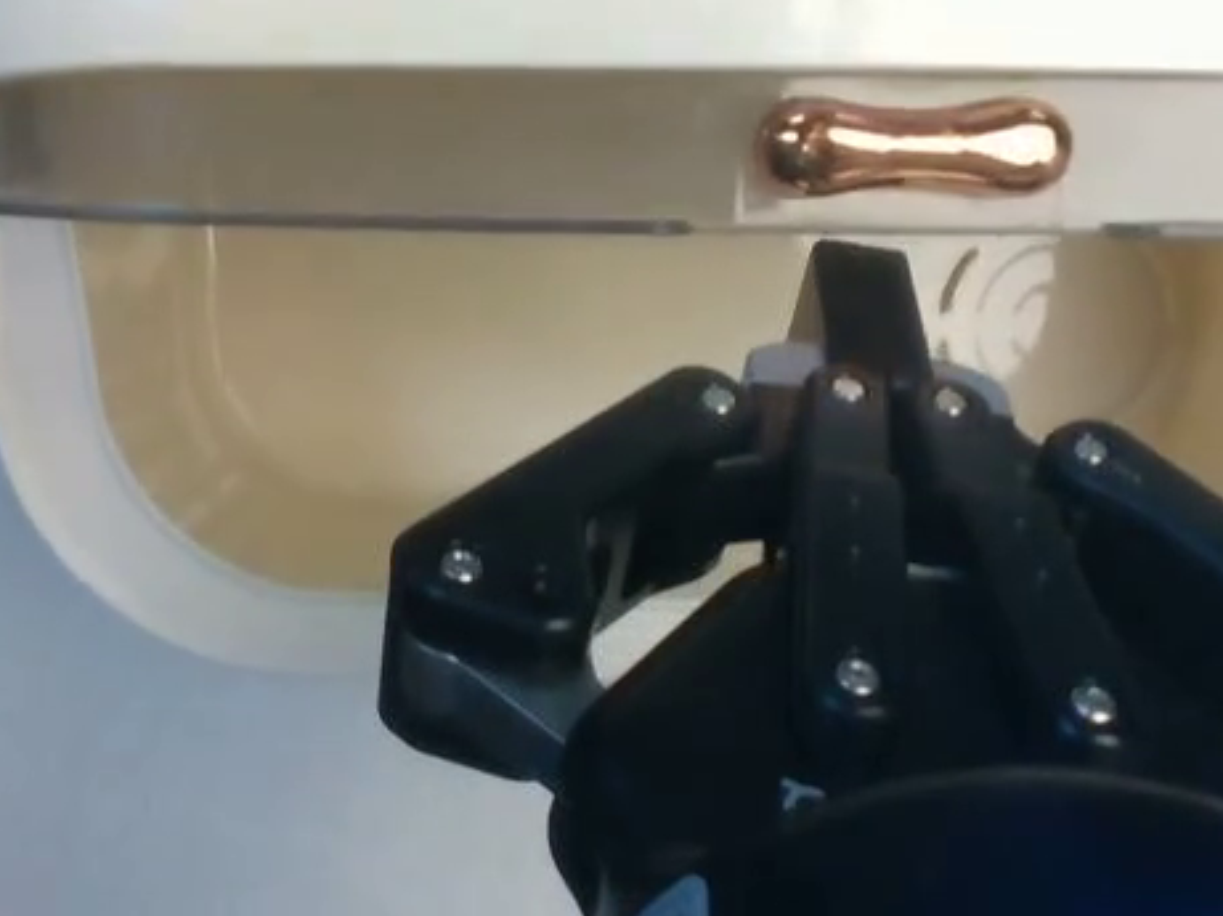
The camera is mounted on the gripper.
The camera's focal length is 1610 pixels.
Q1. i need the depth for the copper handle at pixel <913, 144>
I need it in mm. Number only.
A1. 229

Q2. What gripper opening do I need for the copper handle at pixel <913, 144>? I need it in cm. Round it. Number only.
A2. 1

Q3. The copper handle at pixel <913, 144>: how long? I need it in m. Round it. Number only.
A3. 0.05

